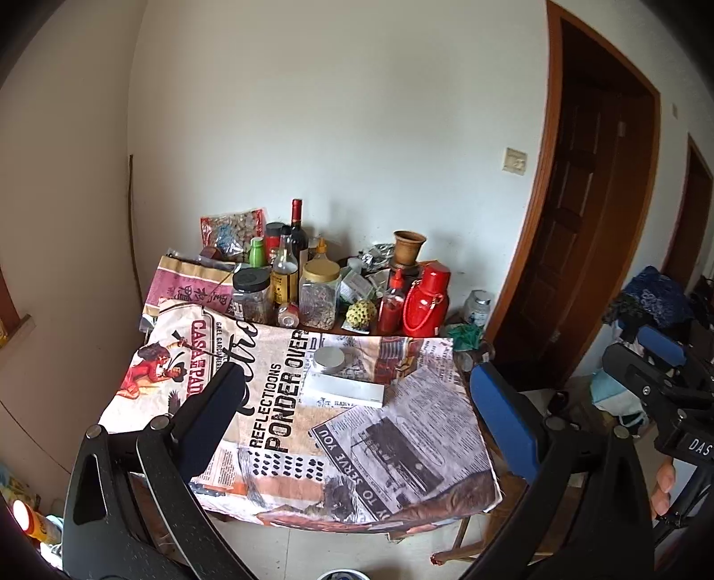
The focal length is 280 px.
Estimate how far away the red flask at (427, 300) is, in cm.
65.3
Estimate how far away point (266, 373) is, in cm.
52.6
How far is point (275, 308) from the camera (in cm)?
67.8
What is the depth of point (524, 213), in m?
0.823
